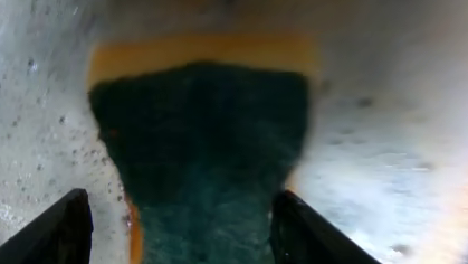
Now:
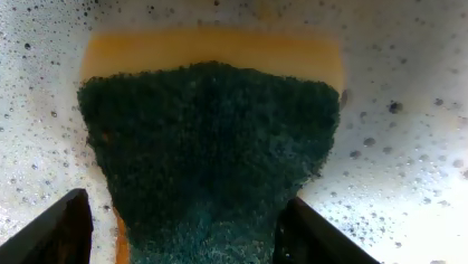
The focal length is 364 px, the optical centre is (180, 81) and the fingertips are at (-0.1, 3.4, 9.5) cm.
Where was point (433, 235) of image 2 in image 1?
[403, 222]
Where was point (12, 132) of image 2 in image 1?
[19, 138]
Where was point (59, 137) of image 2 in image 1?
[67, 140]
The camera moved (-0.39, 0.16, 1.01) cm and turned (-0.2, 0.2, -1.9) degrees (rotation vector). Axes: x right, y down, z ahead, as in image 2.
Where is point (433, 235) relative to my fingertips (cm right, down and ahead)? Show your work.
Match in image 1: (403, 222)
Lens distortion: small
Corrected for the turn = (403, 222) rotated by (0.2, -0.2, 1.9) degrees = (396, 228)
Parallax in x = 396 - 433 = -37 px
Pixels from centre = 396 - 180 = 216 px
Depth = (focal length × move right - pixels from centre × move ahead) / parallax = (364 × (-0.39) - 216 × 1.01) / (-37) = (-141.96 - 218.16) / (-37) = -360.12 / (-37) = 9.7 cm
Right of the camera ≈ 6.9 cm
Down from the camera ≈ 4.2 cm
Offset = (right, down, depth) - fingertips = (6.9, 4.2, 9.7) - (-0.1, 3.4, 9.5) = (7.0, 0.8, 0.2) cm
Is that point where the fingertips would close? no
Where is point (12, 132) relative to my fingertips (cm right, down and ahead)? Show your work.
Match in image 1: (19, 138)
Lens distortion: small
Corrected for the turn = (19, 138) rotated by (0.2, -0.2, 1.9) degrees = (16, 131)
Parallax in x = 16 - 12 = 4 px, too small to triangulate
Estimated depth ≈ 10.0 cm
Right of the camera = (x - centre x) × depth / focal length = (12 - 180) × 10.0 / 364 = -4.6 cm
Down from the camera = (y - centre y) × depth / focal length = (132 - 81) × 10.0 / 364 = 1.4 cm
Offset = (right, down, depth) - fingertips = (-4.6, 1.4, 10.0) - (-0.1, 3.4, 9.5) = (-4.5, -2.0, 0.5) cm
Is that point where the fingertips would close? maybe
